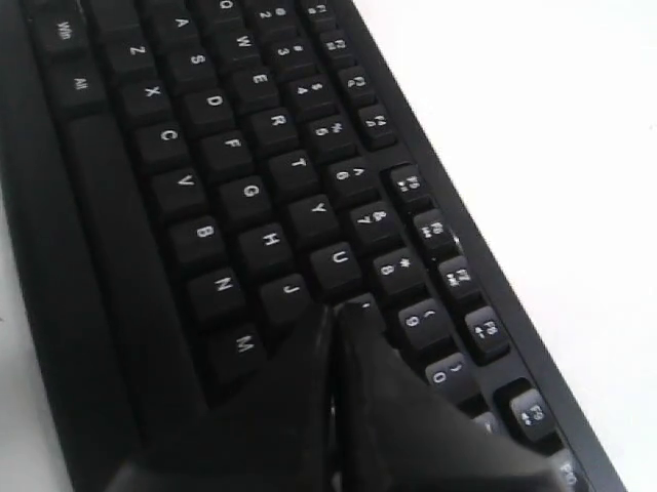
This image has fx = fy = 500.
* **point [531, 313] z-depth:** 8 inches
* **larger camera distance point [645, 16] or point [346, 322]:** Point [645, 16]
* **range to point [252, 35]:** 8 inches
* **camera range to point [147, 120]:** 7 inches
